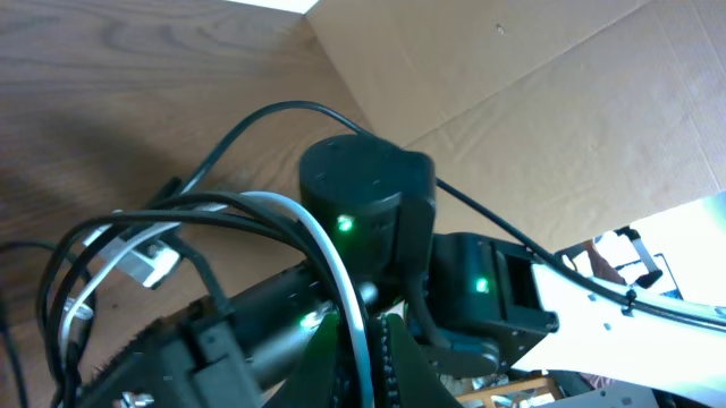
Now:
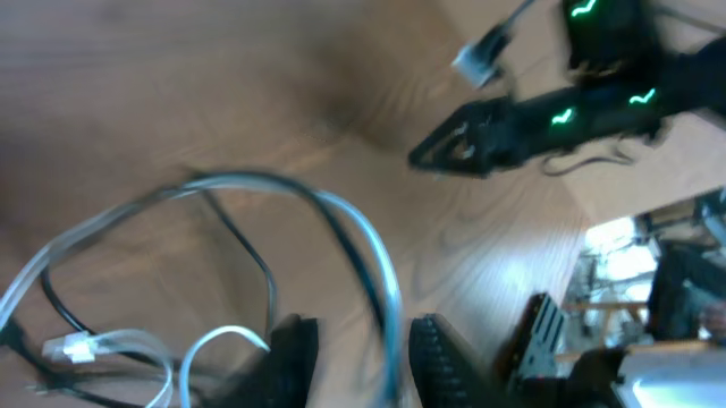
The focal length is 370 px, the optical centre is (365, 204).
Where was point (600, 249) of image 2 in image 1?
hidden
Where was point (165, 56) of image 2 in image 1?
[44, 100]
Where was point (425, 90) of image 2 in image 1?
hidden
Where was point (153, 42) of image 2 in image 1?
[30, 83]
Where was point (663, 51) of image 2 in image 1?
moved
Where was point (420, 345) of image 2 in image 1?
on the gripper
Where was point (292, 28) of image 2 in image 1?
[196, 85]
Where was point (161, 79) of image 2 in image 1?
[36, 126]
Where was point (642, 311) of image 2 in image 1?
hidden
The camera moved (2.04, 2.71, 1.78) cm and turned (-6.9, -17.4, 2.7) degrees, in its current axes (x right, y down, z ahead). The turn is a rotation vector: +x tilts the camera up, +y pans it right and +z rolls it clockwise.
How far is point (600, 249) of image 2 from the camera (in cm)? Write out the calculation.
Match in image 1: hidden, so can't triangulate
Depth by eye: about 268.1 cm
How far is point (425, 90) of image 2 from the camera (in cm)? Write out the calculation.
Match in image 1: hidden, so can't triangulate
Depth by eye: about 67.7 cm
